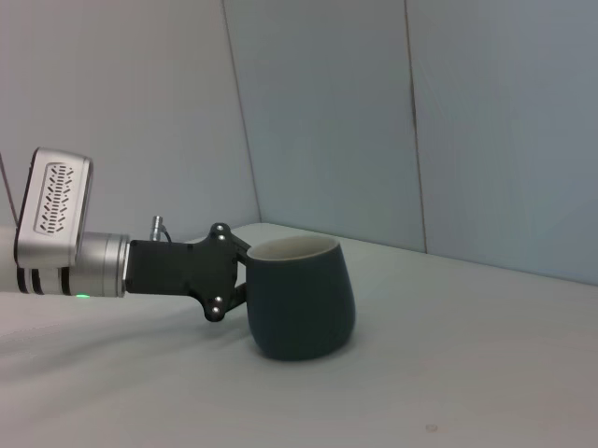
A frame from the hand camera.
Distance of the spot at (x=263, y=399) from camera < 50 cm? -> Yes
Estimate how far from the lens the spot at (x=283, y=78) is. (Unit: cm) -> 86.1
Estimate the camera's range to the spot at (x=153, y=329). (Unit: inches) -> 22.9
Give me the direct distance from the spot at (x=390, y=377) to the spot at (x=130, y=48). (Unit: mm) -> 679
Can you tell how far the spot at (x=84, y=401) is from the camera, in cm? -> 45.1
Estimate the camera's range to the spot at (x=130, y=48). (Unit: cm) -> 87.5
